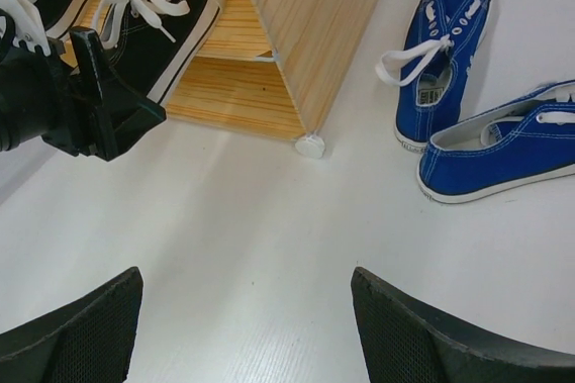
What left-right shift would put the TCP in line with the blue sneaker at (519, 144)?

Right by 25.6 cm

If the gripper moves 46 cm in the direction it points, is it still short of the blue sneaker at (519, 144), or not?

No

